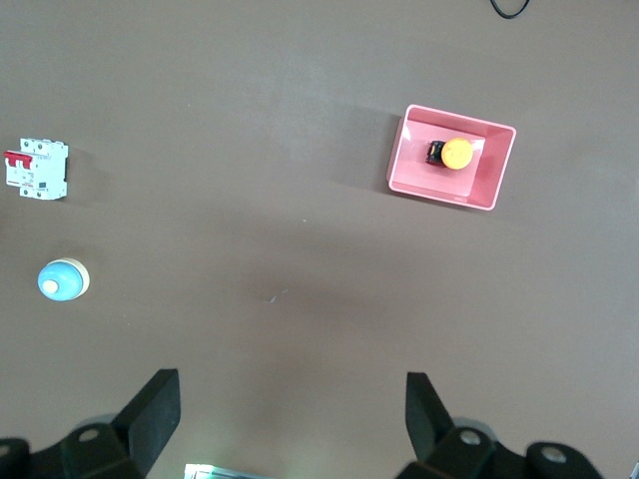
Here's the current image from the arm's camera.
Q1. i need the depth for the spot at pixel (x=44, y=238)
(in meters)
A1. 0.579 m

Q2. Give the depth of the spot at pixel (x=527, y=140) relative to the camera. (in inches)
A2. 22.0 in

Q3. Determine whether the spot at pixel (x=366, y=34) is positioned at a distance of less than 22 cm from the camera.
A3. no

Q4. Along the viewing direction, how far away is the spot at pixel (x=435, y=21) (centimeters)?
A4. 52.2 cm

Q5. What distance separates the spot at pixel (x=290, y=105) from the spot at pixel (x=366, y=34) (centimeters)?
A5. 14.1 cm

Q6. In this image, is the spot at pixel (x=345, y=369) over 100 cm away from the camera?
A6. no

